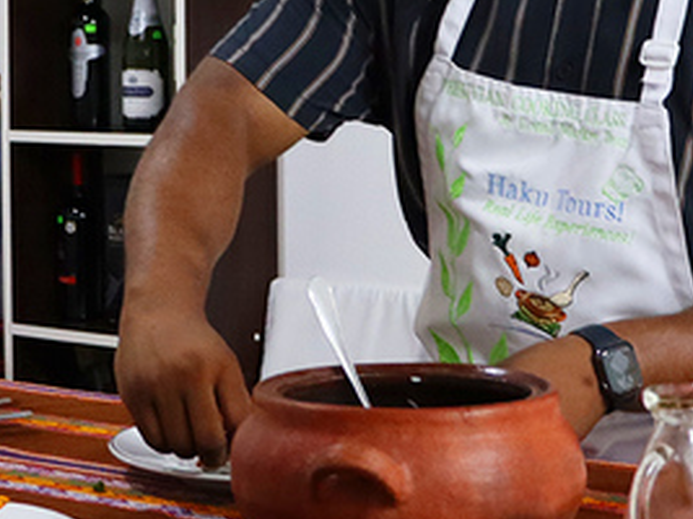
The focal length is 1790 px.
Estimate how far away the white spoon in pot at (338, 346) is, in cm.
118.1
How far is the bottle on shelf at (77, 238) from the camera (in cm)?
400.4
